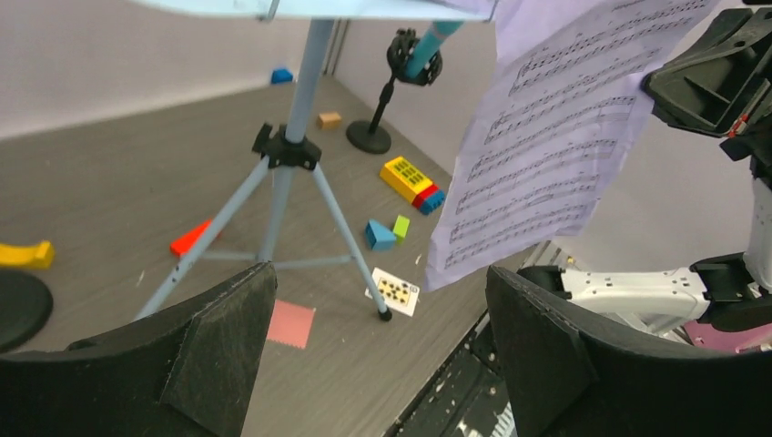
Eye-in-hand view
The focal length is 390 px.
In a straight line, how far is the sheet-music page @ [563, 109] from the fingertips? [mm] A rough figure will do.
Answer:
220
What's the distance from the claw tips to the leg @ [319, 179]? [mm] A rough figure will do.
Answer:
312
